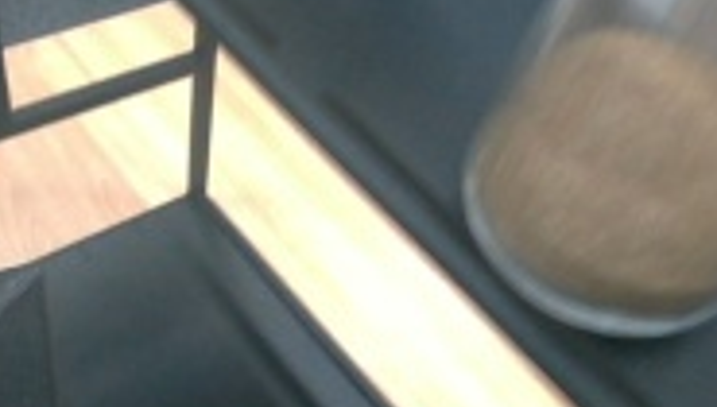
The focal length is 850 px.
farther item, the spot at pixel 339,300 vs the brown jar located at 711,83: The spot at pixel 339,300
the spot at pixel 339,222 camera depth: 23 inches
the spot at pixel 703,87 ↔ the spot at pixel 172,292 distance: 16 inches
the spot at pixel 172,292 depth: 20 inches
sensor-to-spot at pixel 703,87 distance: 7 inches
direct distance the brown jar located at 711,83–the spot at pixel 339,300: 15 inches
